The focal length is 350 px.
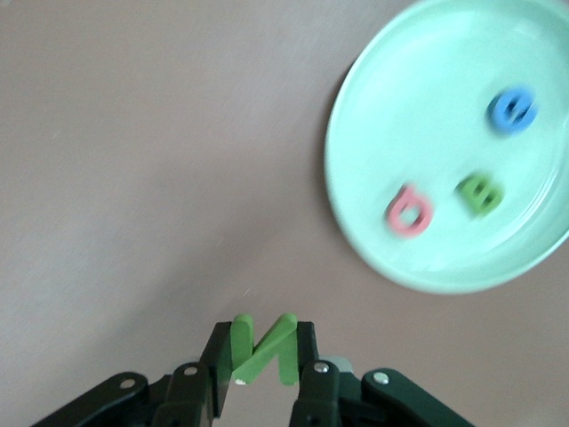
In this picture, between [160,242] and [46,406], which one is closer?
[160,242]

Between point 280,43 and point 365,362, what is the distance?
257mm

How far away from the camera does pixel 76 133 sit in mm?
232

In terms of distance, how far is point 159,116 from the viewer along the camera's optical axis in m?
0.233

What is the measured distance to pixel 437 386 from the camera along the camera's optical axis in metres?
0.301

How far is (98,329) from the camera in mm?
266

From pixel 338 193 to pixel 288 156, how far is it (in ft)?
0.149

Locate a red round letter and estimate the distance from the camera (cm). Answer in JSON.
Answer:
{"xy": [408, 211], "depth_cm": 25.4}

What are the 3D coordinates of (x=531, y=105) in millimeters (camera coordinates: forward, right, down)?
(241, 173, -78)

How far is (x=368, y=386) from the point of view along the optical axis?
10.5 centimetres

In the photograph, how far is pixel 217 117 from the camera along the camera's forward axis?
23.6 centimetres

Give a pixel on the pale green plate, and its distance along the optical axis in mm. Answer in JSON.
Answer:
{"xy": [373, 98], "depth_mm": 234}

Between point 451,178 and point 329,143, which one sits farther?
point 451,178

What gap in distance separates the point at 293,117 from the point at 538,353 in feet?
0.964

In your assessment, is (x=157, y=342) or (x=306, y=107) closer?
(x=306, y=107)

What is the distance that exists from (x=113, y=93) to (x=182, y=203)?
8.5 cm

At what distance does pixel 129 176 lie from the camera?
9.49 inches

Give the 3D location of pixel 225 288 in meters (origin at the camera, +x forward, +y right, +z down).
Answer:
(0.266, -0.047, 0.057)

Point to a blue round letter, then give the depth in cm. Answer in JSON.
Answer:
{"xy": [513, 108], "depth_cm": 24.0}

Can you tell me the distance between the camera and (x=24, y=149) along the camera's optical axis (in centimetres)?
23.2
